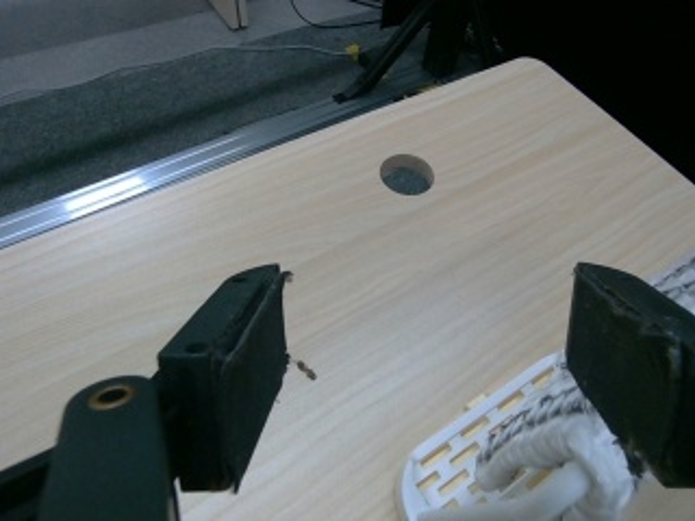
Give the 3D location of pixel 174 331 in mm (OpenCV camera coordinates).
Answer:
(-116, 48, 332)

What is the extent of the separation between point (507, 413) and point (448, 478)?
0.191 feet

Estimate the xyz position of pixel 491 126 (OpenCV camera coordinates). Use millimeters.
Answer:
(146, -135, 464)

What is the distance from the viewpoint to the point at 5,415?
0.978 feet

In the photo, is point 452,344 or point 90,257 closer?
point 452,344

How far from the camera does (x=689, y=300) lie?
0.146 meters

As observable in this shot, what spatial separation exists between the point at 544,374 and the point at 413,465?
114 mm

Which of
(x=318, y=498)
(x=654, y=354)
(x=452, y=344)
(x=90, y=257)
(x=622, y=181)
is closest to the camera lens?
(x=654, y=354)

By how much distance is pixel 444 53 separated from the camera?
4.661 ft

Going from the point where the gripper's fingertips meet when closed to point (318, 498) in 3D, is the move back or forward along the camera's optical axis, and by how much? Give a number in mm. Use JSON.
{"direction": "forward", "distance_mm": 167}

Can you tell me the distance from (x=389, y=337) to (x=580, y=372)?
24.8 centimetres

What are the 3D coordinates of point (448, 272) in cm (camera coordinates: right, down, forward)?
(8.1, 1.0, 36.9)

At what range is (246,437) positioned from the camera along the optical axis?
8.0 cm

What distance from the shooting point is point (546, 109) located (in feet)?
1.586

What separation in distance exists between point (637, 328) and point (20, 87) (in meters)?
1.645

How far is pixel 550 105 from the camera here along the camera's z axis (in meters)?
0.488

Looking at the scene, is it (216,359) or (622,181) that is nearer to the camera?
(216,359)

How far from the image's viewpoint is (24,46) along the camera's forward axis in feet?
4.722

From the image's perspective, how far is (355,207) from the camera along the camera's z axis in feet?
1.308

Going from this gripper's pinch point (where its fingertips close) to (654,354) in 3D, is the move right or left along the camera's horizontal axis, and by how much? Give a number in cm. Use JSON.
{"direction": "right", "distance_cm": 2.6}

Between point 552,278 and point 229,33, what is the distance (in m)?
1.499

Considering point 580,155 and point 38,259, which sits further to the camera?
point 580,155

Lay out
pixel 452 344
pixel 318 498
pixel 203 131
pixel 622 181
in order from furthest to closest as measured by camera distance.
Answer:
pixel 203 131 > pixel 622 181 > pixel 452 344 > pixel 318 498

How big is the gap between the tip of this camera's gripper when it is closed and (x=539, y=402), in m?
0.077

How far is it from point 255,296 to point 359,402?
0.788ft

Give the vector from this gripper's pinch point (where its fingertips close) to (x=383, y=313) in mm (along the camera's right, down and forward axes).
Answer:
(7, 32, 235)

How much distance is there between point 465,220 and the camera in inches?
15.66
